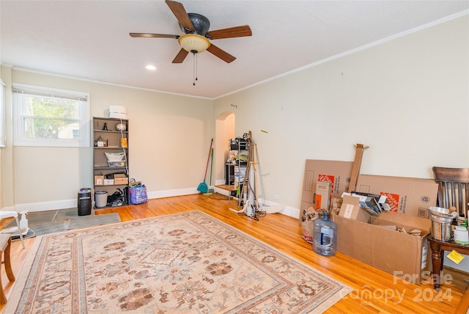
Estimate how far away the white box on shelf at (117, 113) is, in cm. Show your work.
Opposite edges: (108, 112), (126, 112)
Physical span ≈ 39.7 cm
Span in pixels = 126 - 108 = 18 px
Focal length ≈ 210 px
Depth = focal length × physical span / span in pixels = 210 × 39.7 / 18 = 463.2 cm
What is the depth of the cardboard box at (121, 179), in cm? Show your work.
Opposite edges: (113, 179), (128, 179)
Physical span ≈ 33.4 cm
Span in pixels = 128 - 113 = 15 px
Depth = focal length × physical span / span in pixels = 210 × 33.4 / 15 = 467.6 cm
